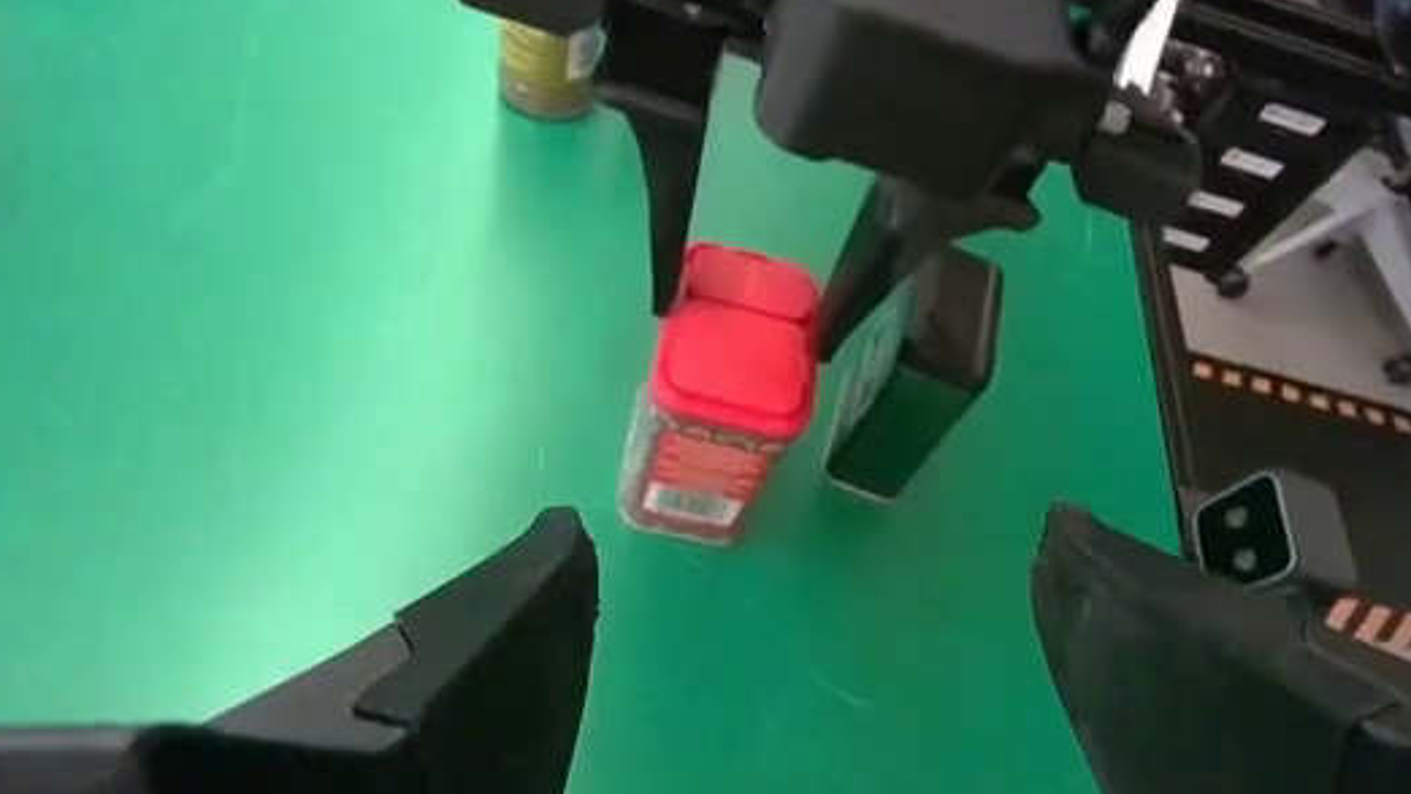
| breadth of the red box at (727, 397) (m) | 0.046 |
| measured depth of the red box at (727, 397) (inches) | 9.7 |
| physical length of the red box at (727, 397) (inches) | 3.9 |
